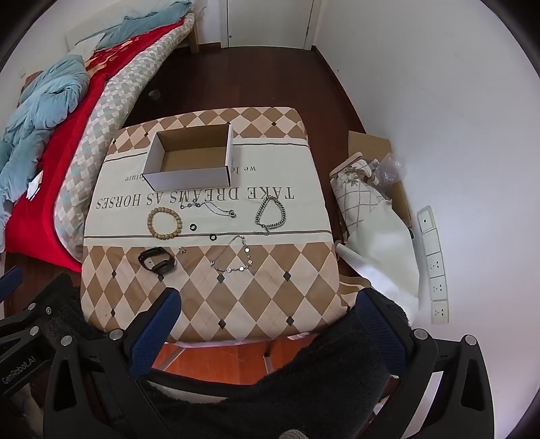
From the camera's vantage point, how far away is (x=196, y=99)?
1.16m

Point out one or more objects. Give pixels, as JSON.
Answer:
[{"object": "fine disc-link bracelet", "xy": [236, 258]}, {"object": "heavy silver chain bracelet", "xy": [271, 213]}]

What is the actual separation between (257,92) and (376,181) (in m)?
1.01

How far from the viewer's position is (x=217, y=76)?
127.3cm

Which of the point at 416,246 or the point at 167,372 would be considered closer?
the point at 167,372

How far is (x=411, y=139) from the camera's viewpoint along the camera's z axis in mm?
673

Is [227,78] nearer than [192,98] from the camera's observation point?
No

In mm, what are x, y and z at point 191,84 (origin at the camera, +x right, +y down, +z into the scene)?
(-592, -1107, 1227)

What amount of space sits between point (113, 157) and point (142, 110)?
104.5 cm

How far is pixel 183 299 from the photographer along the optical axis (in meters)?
0.35

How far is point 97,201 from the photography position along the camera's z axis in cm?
39.6

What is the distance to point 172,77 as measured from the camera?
1.27m

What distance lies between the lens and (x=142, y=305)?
1.091 feet

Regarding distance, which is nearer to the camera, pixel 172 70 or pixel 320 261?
pixel 320 261

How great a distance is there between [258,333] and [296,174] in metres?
0.34

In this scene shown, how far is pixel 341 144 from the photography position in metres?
1.10

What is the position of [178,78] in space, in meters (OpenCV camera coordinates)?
(-0.750, -1.250, 1.266)

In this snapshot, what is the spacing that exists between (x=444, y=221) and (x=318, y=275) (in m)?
0.57
